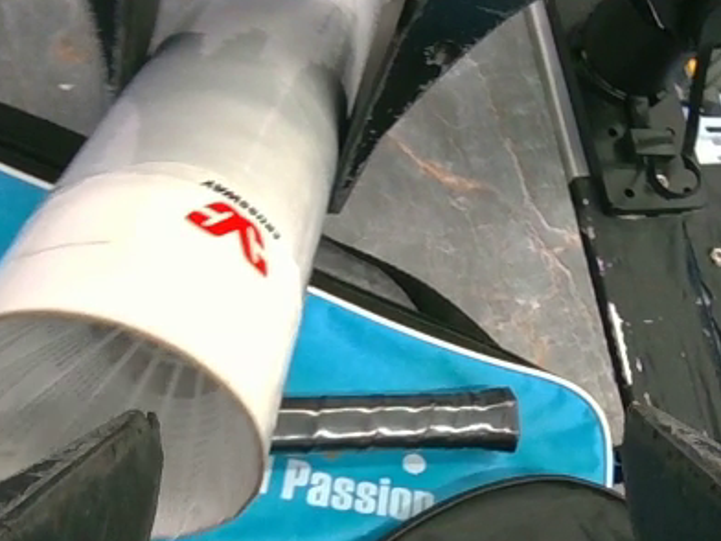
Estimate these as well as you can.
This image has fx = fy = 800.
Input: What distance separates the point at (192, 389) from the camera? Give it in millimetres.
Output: 161 mm
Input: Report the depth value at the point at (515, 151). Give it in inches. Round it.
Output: 18 in
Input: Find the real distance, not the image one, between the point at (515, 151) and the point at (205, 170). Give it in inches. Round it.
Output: 12 in
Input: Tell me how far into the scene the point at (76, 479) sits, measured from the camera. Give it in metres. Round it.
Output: 0.11 m
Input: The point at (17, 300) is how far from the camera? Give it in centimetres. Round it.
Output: 14 cm
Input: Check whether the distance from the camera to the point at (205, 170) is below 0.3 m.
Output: Yep
